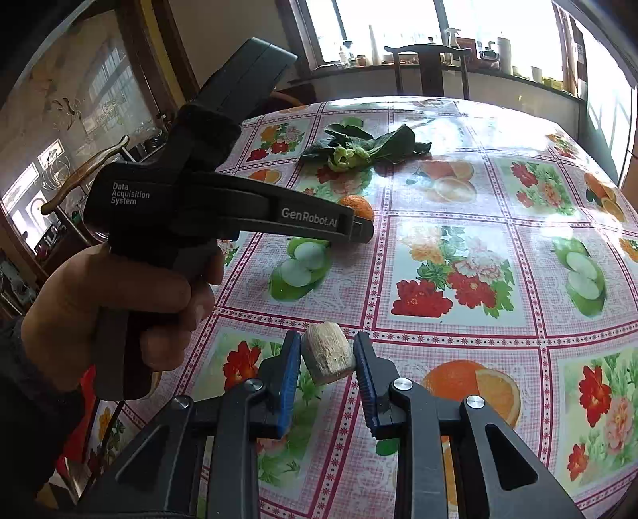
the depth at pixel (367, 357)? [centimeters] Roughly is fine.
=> Looks like 10cm.
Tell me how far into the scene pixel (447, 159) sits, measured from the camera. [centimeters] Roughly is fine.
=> About 25cm.
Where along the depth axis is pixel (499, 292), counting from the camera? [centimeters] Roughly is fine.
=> The depth is 14cm.
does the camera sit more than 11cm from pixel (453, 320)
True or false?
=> true
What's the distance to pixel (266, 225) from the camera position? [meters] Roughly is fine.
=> Depth: 0.09m.
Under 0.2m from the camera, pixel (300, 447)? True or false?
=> true
